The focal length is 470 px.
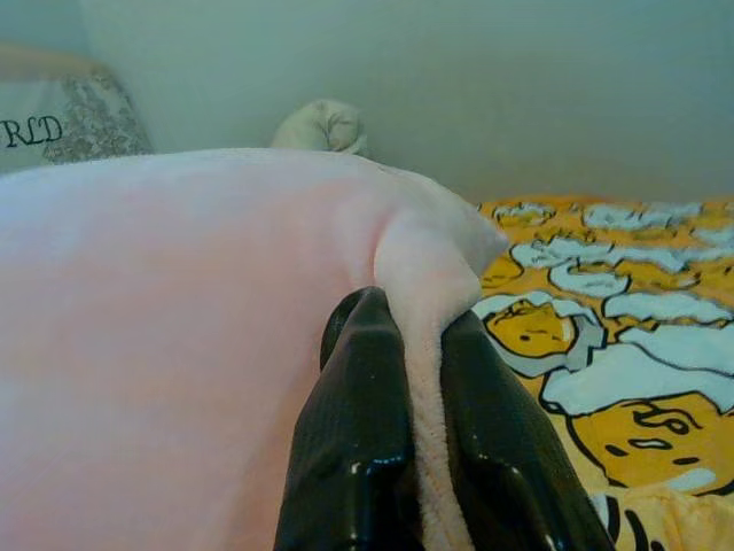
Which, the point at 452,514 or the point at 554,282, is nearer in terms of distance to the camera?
the point at 452,514

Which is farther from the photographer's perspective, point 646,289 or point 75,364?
point 646,289

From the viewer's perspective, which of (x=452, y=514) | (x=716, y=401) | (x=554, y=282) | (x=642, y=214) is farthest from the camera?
(x=642, y=214)

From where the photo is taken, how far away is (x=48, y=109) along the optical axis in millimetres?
1071

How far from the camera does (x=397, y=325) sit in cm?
7.4

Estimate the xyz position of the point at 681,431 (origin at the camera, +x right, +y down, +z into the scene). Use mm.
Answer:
(242, 122, 359)

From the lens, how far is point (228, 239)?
11.8cm

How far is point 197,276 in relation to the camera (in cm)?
11.1

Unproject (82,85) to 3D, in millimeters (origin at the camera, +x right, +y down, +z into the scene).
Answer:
(-717, -471, 1172)

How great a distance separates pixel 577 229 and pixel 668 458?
1.991 feet

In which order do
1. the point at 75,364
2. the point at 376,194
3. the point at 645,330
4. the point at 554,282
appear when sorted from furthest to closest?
1. the point at 554,282
2. the point at 645,330
3. the point at 376,194
4. the point at 75,364

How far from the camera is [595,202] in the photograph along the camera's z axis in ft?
3.413

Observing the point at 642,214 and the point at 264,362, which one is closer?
the point at 264,362

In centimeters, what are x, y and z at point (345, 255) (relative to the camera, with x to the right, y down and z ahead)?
(-0.5, -0.4, 11.1)

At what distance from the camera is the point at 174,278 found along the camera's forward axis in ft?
0.362

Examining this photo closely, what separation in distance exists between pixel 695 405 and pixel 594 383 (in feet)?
0.250

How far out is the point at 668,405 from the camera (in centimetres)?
38.8

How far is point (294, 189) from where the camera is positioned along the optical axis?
13.1 cm

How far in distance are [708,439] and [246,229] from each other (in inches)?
15.36

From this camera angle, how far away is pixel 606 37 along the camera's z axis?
37.37 inches

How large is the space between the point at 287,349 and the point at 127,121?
4.621 feet

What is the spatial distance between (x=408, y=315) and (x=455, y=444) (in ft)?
0.073

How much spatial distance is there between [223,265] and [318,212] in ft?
0.091
